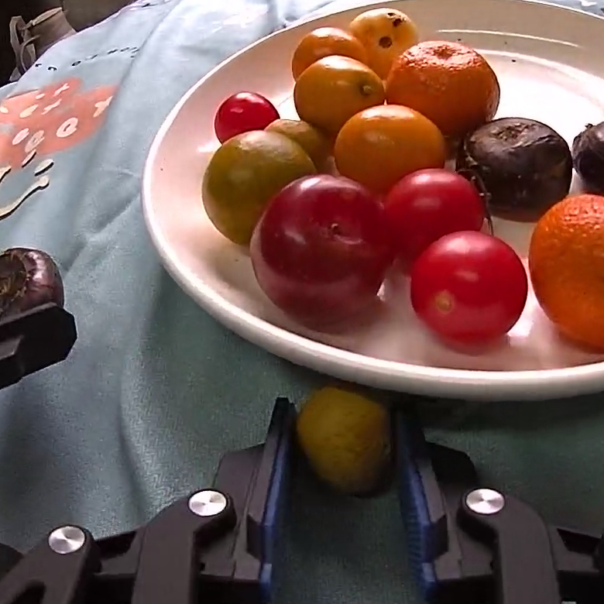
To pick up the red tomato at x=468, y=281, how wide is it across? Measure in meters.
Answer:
Around 0.029 m across.
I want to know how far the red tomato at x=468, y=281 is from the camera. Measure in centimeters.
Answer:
It's roughly 11.1 cm from the lens.
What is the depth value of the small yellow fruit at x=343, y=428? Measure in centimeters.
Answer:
Close to 10.8 cm.
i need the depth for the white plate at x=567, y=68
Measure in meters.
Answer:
Roughly 0.212 m from the viewpoint.
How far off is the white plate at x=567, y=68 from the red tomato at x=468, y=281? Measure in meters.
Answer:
It's about 0.177 m.
